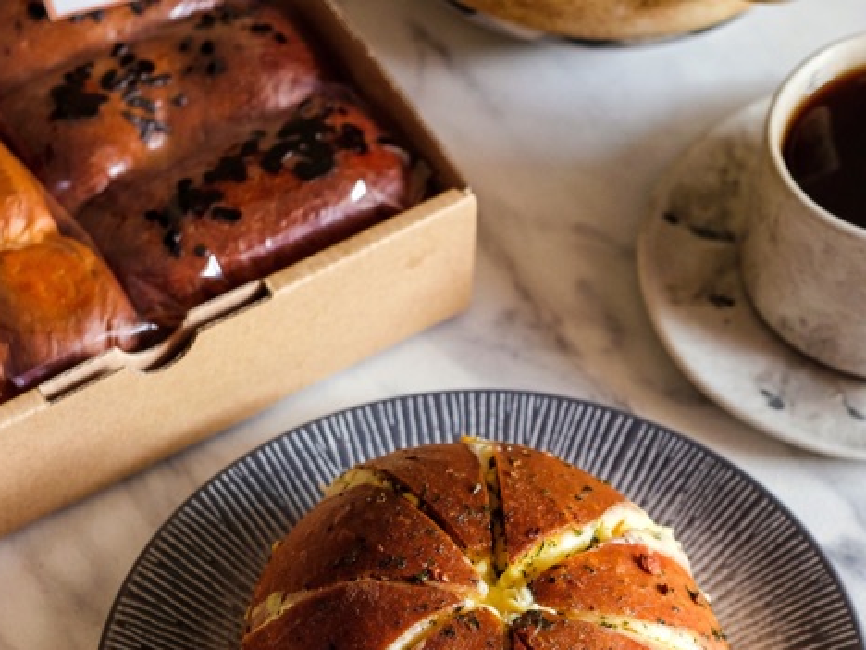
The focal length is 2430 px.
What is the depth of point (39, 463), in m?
0.70
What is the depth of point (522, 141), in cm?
81.8
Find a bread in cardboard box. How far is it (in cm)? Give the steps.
Location: (252, 204)
Opposite edges: (108, 260), (396, 145)
Span in the image = sqrt((396 - 108)**2 + (260 - 145)**2) = 310 px
True span ~ 9.2 cm
Depth = focal length * true span / span in the image = 2430 * 9.2 / 310 = 72.1 cm
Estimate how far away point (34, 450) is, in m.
0.70
